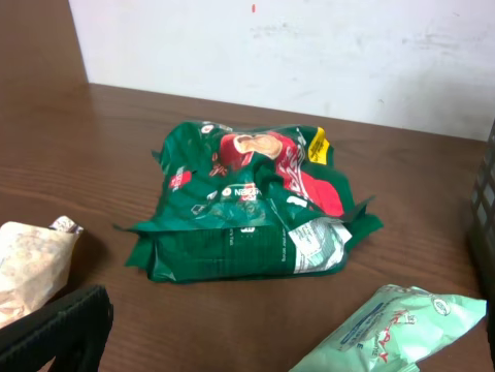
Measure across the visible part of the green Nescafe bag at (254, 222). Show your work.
Real size ≈ 15.1 cm
Edge pixels: (254, 130), (254, 277)
Apparent size = 277 - 130 = 147 px
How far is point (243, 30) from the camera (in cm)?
57.9
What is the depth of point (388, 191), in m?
0.438
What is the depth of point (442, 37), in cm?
51.0
